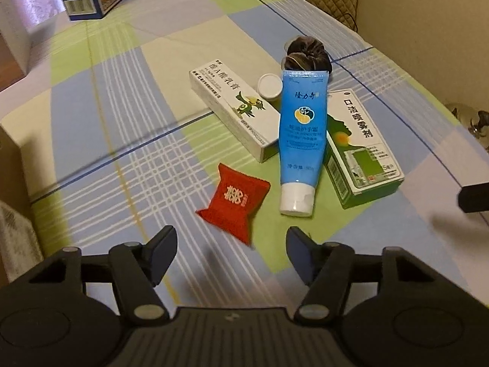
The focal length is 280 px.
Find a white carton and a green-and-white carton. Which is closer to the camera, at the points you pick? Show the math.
White carton: pixel (232, 109), depth ≈ 25.8 cm
Green-and-white carton: pixel (362, 146), depth ≈ 22.5 cm
Compare the depths: 22.5 < 25.8
Answer: green-and-white carton
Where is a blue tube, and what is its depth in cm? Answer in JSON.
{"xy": [302, 134], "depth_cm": 23.4}
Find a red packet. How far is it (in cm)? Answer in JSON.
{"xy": [234, 198], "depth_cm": 21.1}
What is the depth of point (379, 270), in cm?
8.3
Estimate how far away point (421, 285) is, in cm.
6.1
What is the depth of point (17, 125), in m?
0.293
